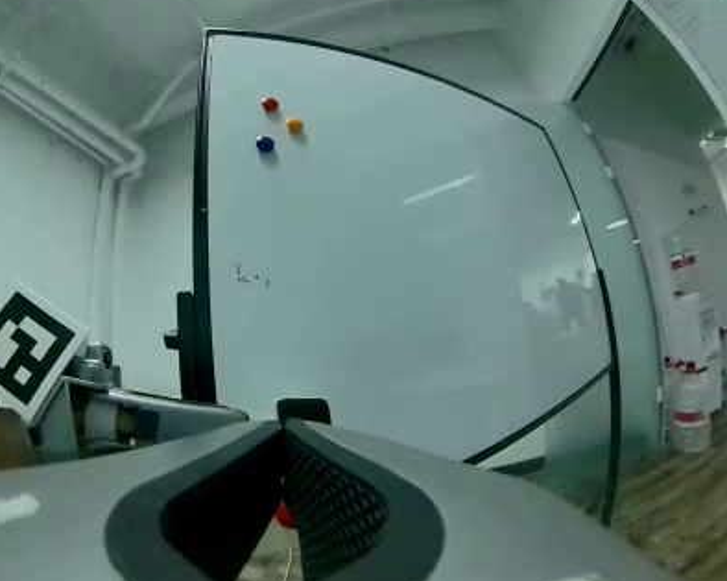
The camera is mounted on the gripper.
Please determine how far apart the surface at (224, 331) and the surface at (246, 213) are. Report lengths in cm.
16.6 cm
What is the Euclidean distance between the surface at (172, 47) and the surface at (386, 89) (cm)?
240.5 cm
Depth reading at the surface at (224, 331) (cm)?
30.7 cm
What's the depth of the surface at (414, 403) in this frame (cm)?
41.9 cm
